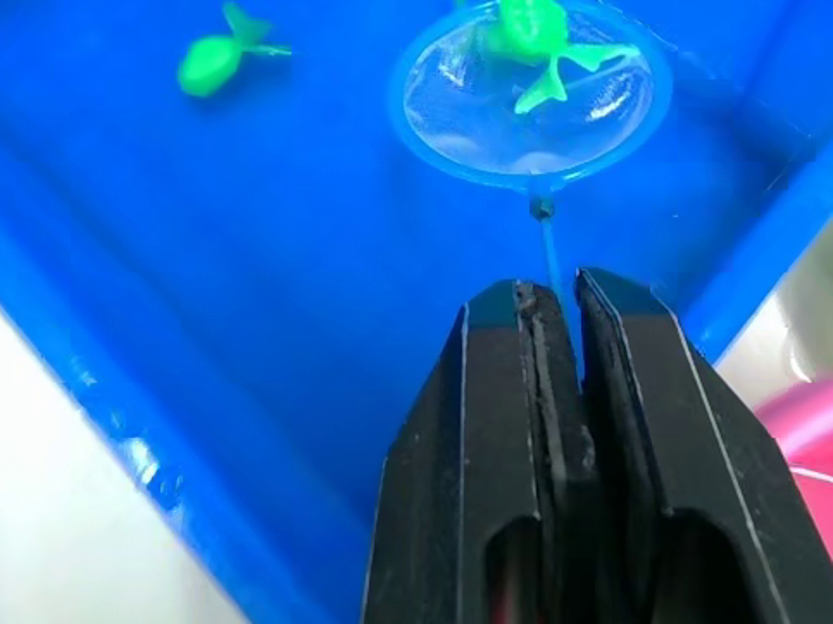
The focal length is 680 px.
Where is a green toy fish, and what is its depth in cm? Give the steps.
Position in the image: (214, 56)
Edges: (177, 69), (267, 24)
Size in the image = √((267 - 177)² + (69 - 24)²) = 101 px
Actual size ≈ 3.3 cm
Distance from the camera = focal length × actual size / size in the image = 680 × 3.3 / 101 = 22.2 cm
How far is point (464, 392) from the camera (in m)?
0.07
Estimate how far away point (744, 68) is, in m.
0.20
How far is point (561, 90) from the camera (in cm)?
17.4
